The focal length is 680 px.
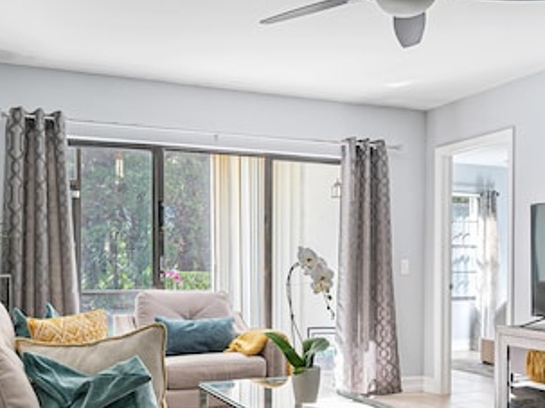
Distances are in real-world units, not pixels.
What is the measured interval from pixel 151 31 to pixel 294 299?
2.89m

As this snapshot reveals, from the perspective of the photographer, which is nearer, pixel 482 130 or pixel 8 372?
pixel 8 372

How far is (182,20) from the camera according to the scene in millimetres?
4095

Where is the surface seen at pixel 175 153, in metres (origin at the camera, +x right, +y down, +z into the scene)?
(-0.78, -0.39, 5.60)

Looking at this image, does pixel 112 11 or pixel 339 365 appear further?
pixel 339 365

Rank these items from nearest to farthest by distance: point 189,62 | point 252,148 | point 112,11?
point 112,11, point 189,62, point 252,148

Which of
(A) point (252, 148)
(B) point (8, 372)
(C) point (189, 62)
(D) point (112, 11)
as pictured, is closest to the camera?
(B) point (8, 372)

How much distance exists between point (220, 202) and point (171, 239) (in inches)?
22.5

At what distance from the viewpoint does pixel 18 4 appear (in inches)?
153

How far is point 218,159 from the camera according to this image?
585cm

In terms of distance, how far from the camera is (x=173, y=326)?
15.7 feet

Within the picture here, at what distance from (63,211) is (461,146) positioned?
3.25 meters

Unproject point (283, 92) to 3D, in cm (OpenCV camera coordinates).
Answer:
(9, -90, 575)

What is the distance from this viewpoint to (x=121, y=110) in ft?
17.4

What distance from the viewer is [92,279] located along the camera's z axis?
5.22 meters

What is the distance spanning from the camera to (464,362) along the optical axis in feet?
25.4

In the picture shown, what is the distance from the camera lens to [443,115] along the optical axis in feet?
19.9

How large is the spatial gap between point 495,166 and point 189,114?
178 inches

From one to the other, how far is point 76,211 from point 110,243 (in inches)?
13.8

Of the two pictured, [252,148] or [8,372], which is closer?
[8,372]

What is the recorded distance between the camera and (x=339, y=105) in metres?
6.03

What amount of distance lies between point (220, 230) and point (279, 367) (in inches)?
65.4

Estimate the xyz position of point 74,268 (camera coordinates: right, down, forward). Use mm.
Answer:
(-1407, 467, 4898)
